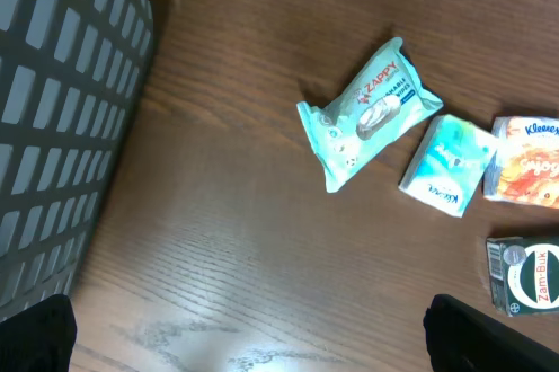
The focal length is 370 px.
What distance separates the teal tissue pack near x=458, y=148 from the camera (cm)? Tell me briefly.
Along the camera's viewing axis, the teal tissue pack near x=458, y=148 is 30.0 cm out.
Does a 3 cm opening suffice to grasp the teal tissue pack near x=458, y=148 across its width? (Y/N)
N
